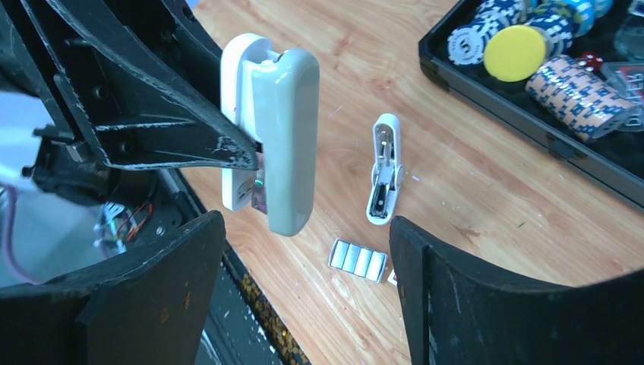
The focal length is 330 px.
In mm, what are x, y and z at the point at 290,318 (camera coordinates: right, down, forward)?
(-30, 149, 352)

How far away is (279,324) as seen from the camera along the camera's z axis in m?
0.366

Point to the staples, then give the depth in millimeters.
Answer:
(358, 260), 328 millimeters

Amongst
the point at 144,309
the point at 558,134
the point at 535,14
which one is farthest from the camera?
the point at 535,14

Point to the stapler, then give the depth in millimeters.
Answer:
[285, 129], 144 millimeters

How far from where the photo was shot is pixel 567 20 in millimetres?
278

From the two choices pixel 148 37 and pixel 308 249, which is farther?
pixel 308 249

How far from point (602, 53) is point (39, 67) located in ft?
1.329

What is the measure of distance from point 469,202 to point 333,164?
0.152m

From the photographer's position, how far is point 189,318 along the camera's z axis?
0.110 meters

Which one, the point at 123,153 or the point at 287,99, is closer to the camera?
the point at 287,99

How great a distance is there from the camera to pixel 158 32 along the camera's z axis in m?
0.172

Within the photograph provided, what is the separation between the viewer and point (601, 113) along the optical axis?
9.55 inches

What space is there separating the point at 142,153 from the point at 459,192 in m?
0.279

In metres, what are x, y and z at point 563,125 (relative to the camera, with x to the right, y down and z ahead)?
(0.207, -0.047, 0.272)

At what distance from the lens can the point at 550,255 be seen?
279 mm

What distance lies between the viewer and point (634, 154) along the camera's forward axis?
0.834 ft

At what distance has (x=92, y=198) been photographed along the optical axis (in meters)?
0.391

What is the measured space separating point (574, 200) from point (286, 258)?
286mm
